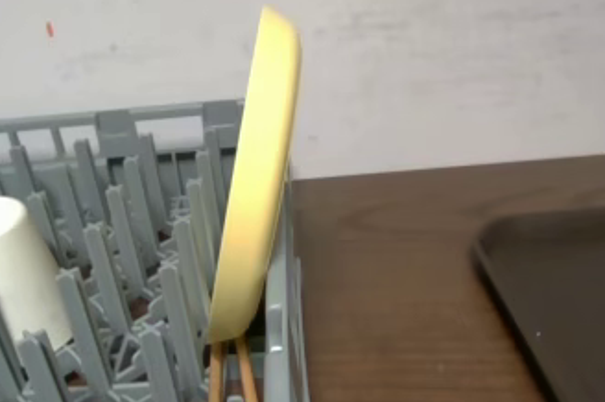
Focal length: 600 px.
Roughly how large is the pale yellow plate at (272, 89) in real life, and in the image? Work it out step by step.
Actual size ≈ 15.1 cm
Edge pixels: (232, 338), (285, 19)
Apparent size = √((285 − 232)² + (338 − 19)²) = 323 px
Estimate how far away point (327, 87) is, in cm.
56.9
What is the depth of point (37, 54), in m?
0.55
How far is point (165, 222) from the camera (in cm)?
53.2
